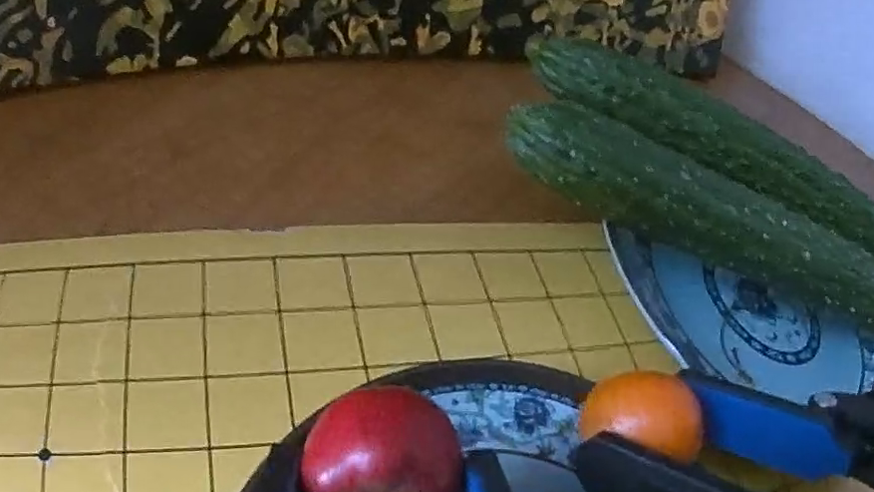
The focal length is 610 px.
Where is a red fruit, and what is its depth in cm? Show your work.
Pixel: (383, 462)
Edges: (301, 467), (461, 467)
Span in pixels = 461 - 301 = 160 px
Physical span ≈ 3.0 cm
Distance from the camera = focal length · physical span / span in pixels = 610 · 3.0 / 160 = 11.4 cm
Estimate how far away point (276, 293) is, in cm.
19.3
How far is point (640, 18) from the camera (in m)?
0.332
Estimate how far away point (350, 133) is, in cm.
25.7
